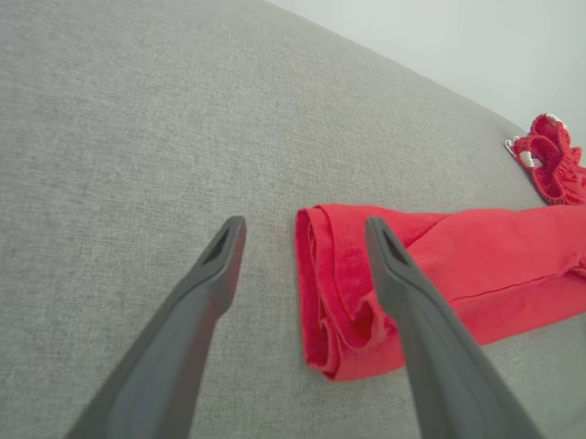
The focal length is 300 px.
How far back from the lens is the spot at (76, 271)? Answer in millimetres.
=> approximately 130 millimetres
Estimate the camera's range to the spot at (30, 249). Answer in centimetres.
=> approximately 12.5 centimetres
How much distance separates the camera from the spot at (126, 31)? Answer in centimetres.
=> approximately 20.3 centimetres
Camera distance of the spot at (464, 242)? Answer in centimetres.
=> approximately 22.1 centimetres
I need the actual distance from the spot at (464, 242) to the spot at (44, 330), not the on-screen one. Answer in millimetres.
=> approximately 252 millimetres
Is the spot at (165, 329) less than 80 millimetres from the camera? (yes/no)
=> yes
